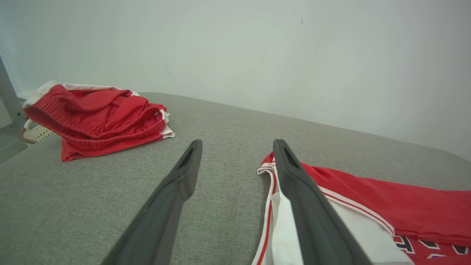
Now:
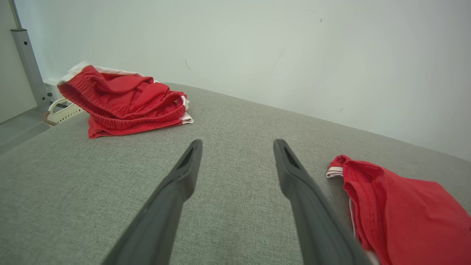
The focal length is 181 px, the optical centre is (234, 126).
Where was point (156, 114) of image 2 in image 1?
[134, 130]
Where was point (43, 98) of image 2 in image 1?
[18, 113]
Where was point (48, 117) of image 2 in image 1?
[24, 135]
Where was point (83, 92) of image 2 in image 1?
[51, 114]
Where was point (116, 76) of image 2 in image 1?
[89, 91]
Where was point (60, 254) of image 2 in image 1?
out of view
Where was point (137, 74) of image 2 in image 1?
[112, 88]
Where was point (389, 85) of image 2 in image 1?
[371, 83]
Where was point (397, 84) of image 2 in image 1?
[378, 82]
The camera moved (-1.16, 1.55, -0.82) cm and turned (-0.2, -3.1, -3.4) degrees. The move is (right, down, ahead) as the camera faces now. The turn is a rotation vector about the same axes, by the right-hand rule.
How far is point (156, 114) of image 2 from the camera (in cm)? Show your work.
Match in image 1: (134, 130)
Lens distortion: small
With the camera's turn undone = (134, 130) rotated by (0.2, 3.1, 3.4) degrees = (146, 124)
Parallax in x = 146 - 156 = -10 px
Pixels from centre = 146 - 234 = -88 px
Depth = (focal length * move right - pixels from centre * move ahead) / parallax = (181 * (-1.16) - (-88) * (-0.82)) / (-10) = (-209.96 - 72.16) / (-10) = -282.12 / (-10) = 28.2 cm
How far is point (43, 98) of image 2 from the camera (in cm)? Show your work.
Match in image 1: (18, 113)
Lens distortion: too large to triangulate
Estimated depth: about 68.4 cm
